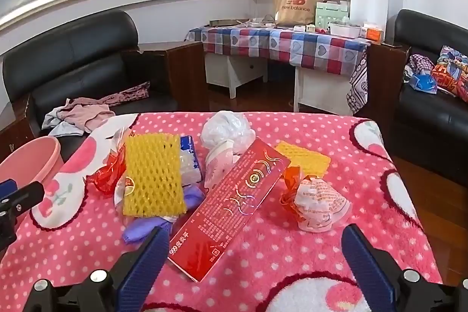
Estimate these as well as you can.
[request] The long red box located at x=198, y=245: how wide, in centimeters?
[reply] 4.0 cm
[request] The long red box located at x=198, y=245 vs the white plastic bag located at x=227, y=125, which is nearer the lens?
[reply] the long red box
